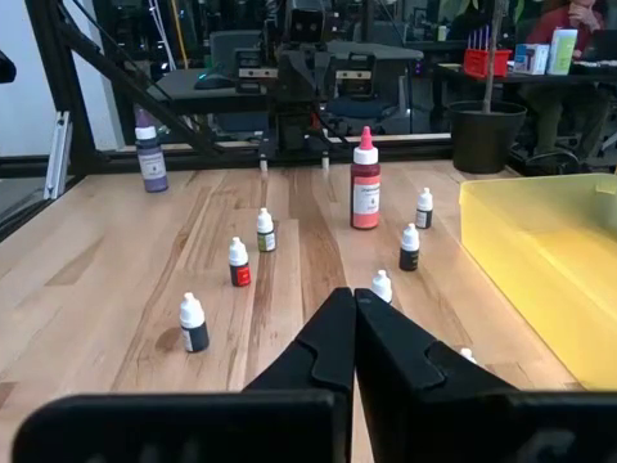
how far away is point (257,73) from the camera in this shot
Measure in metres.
0.528 metres
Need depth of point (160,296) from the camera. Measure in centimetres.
39.7 centimetres
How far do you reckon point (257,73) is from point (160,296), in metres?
0.301 metres
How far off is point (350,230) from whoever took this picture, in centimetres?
50.3 centimetres
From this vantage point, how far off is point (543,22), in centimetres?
228.4 centimetres
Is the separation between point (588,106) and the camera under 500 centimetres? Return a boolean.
true
